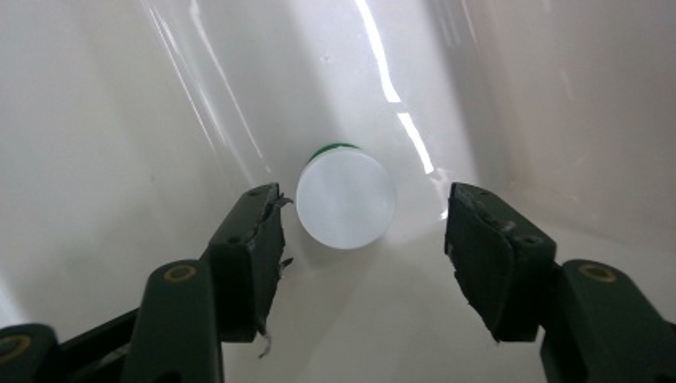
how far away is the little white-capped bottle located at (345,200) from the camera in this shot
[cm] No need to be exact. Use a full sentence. Along the camera's viewing axis, the little white-capped bottle located at (345,200) is 14 centimeters out.
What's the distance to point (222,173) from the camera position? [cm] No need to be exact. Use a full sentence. In camera coordinates, point (222,173) has a depth of 19 centimeters.
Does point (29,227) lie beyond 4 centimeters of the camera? Yes.
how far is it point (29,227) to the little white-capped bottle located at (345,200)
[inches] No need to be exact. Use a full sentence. In the real scene, point (29,227) and the little white-capped bottle located at (345,200) are separated by 4 inches, point to point.
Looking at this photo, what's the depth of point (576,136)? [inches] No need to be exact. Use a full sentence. The z-distance from the camera to point (576,136) is 6 inches.
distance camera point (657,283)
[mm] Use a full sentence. The estimated depth of point (657,283) from the camera is 105 millimeters.
